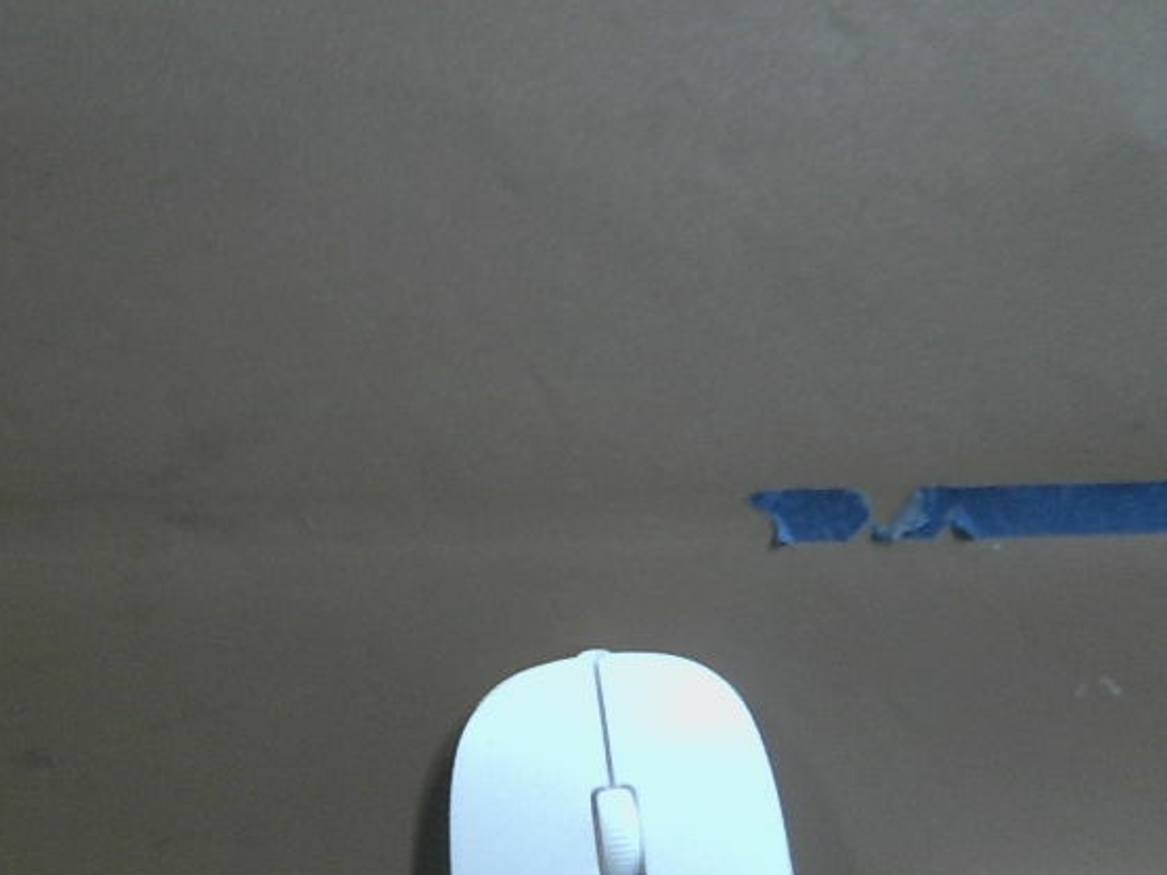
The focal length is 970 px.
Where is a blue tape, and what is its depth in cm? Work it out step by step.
Location: (805, 515)
Edge pixels: (770, 518), (868, 514)
Apparent size = sqrt((868 - 770)**2 + (518 - 514)**2) = 98 px
True size ~ 1.8 cm
Distance = focal length * true size / apparent size = 970 * 1.8 / 98 = 17.8 cm
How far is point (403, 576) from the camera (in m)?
0.178
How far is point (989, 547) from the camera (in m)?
0.181
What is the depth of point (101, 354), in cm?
17.5
